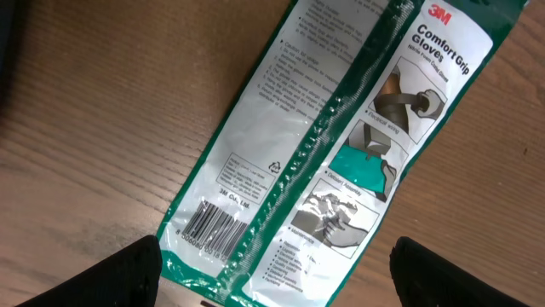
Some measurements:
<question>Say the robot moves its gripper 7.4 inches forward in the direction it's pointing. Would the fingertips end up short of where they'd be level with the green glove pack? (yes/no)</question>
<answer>No</answer>
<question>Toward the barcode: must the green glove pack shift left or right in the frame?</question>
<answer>Left</answer>
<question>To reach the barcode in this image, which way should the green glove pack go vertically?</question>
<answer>Down</answer>
